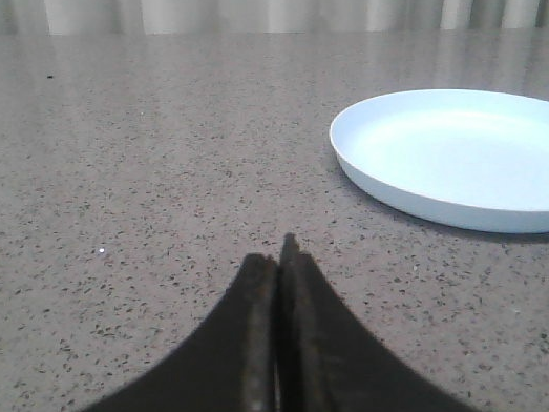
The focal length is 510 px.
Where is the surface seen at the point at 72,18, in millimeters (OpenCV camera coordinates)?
(-278, -259, 705)

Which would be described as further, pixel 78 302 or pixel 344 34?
pixel 344 34

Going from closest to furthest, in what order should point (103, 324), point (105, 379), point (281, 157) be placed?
1. point (105, 379)
2. point (103, 324)
3. point (281, 157)

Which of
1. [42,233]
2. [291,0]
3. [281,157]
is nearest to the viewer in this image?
[42,233]

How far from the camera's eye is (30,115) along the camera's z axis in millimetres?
435

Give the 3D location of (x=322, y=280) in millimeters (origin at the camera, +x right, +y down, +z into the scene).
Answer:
(10, 15, 106)

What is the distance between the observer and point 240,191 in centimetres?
30.9

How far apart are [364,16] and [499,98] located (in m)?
0.36

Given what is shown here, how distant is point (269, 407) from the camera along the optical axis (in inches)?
2.63

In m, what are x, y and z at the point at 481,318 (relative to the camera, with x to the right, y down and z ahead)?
(0.084, 0.046, 0.213)

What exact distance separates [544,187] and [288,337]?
26.5cm

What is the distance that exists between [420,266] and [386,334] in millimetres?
49

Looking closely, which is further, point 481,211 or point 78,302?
point 481,211

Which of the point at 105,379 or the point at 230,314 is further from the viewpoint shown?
the point at 105,379

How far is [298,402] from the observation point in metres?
0.08

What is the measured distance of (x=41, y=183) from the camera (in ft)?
1.07

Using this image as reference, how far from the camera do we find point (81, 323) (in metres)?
0.22

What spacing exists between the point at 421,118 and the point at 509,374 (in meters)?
0.25

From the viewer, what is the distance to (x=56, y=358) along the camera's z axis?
0.659 feet

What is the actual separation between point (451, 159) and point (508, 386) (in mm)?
187

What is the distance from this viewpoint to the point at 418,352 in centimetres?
19.8

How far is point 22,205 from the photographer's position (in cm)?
30.3

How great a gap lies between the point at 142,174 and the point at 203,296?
13.1cm
